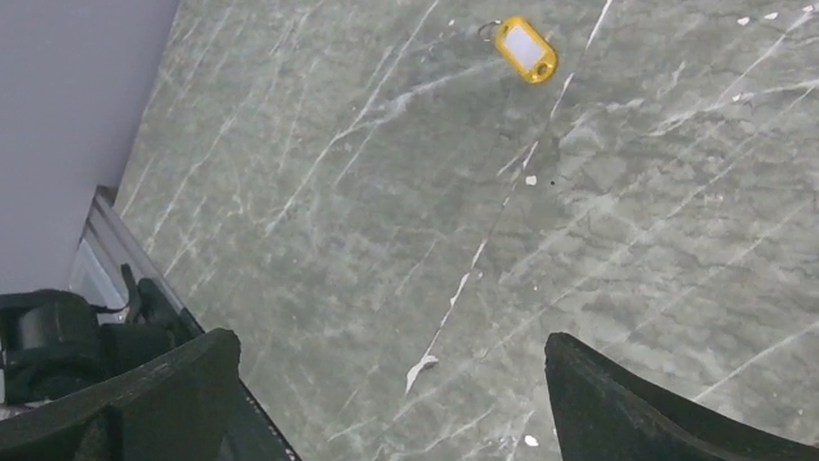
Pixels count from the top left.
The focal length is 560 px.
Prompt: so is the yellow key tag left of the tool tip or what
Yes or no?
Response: No

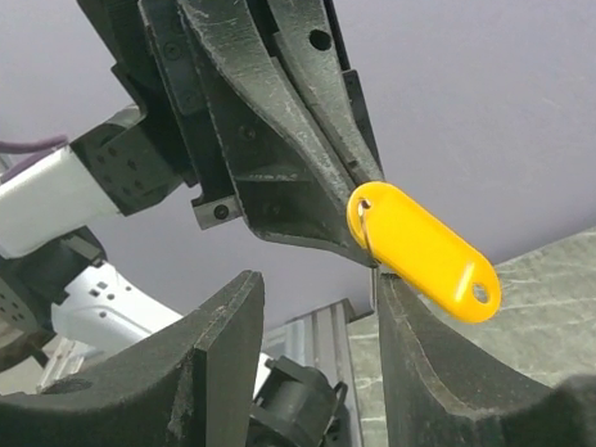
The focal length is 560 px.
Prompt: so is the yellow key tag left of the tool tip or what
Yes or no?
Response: No

